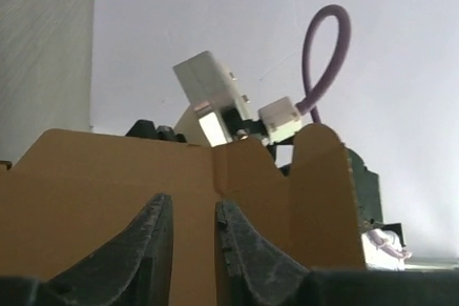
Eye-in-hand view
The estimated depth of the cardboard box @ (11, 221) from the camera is 19.4 centimeters.
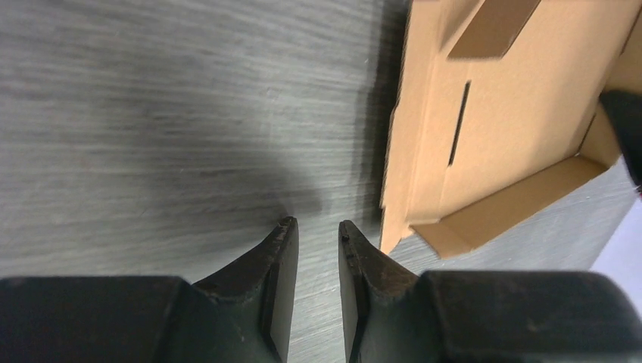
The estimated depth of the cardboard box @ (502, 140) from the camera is 22.0 centimeters.
